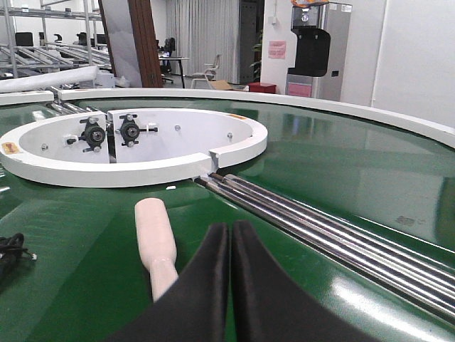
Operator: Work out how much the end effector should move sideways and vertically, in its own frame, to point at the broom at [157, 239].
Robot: To line the gripper up with the broom at [157, 239] in its own frame, it should move 7.3 cm left and 14.2 cm down.
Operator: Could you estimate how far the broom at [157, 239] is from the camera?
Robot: The scene depth at the broom at [157, 239] is 37.2 cm.
